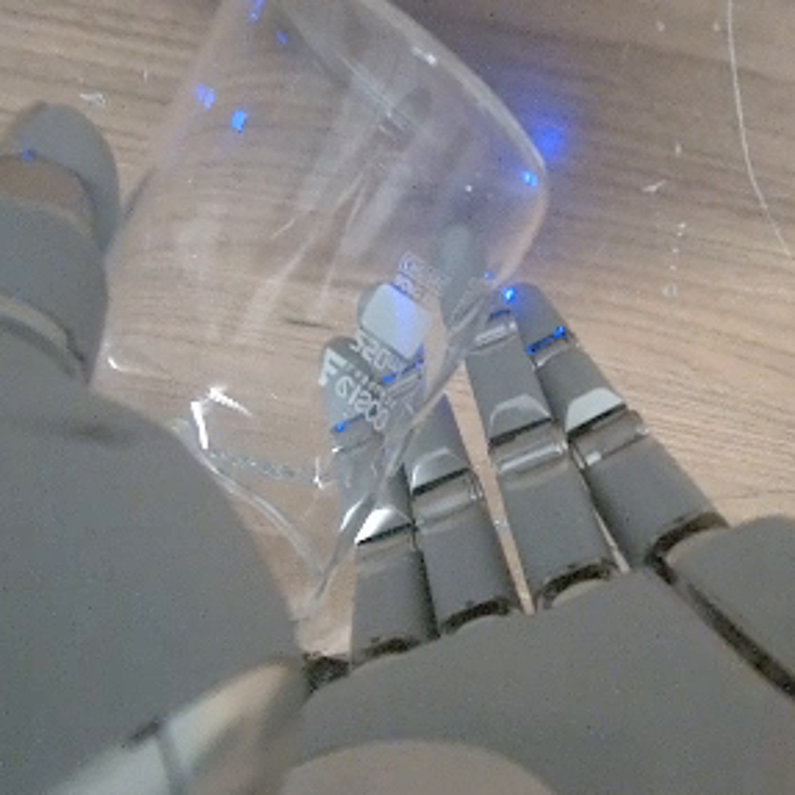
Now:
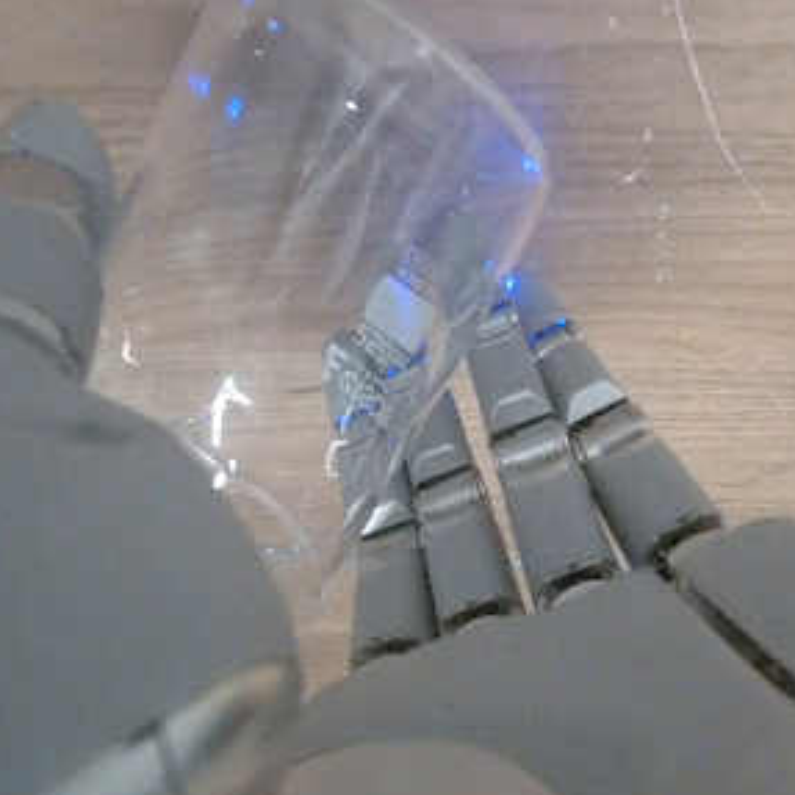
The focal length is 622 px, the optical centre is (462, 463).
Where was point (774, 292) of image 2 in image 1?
[777, 329]
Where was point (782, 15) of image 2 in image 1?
out of view
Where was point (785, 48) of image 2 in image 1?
out of view
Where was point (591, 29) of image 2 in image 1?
[637, 29]
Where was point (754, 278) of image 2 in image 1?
[760, 312]
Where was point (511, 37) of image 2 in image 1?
[552, 19]
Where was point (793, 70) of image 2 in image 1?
out of view
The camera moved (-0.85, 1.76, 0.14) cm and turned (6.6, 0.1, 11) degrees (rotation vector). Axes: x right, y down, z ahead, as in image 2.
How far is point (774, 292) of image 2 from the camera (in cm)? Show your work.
Match in image 1: (777, 329)
Lens distortion: small, but non-square pixels can throw off triangulation
Estimated depth: about 21.6 cm
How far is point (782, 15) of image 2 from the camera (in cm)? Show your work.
Match in image 1: out of view, so can't triangulate
Estimated depth: about 15.5 cm
